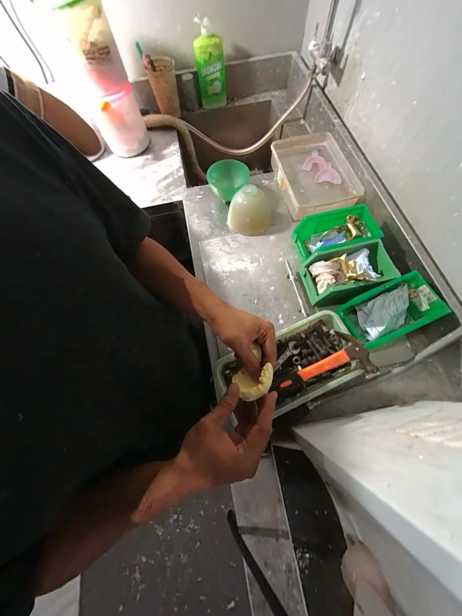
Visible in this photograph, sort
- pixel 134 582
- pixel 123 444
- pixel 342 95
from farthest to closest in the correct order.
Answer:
pixel 134 582 > pixel 342 95 > pixel 123 444

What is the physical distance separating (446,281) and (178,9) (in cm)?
106.5

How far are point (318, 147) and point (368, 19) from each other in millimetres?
248

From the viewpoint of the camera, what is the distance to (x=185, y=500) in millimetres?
1152

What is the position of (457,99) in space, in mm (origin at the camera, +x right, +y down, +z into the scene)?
(390, -361, 366)

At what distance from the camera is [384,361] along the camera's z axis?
465 millimetres

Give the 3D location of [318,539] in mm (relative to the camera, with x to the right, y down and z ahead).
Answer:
(146, 383, 364)

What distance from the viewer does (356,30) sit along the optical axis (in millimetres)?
540

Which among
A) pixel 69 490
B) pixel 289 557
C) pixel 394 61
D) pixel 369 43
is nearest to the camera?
pixel 69 490

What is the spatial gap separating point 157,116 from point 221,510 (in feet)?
5.849

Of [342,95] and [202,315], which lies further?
[342,95]

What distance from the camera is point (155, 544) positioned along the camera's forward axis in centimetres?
106.2

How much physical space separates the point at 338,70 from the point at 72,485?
1095 mm

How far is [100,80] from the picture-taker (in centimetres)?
59.0

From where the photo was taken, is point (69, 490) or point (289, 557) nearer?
point (69, 490)

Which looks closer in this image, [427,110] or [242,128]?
[427,110]

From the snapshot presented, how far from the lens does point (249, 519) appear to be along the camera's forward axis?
0.403m

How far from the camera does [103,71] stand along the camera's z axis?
57.9cm

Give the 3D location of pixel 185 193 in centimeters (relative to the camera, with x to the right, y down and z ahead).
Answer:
(-14.7, -37.0, 69.2)

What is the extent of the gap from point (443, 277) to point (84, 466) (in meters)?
0.682

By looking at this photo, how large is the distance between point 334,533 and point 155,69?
1332 millimetres

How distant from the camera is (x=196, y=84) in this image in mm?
785

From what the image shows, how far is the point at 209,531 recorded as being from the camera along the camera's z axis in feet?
3.513
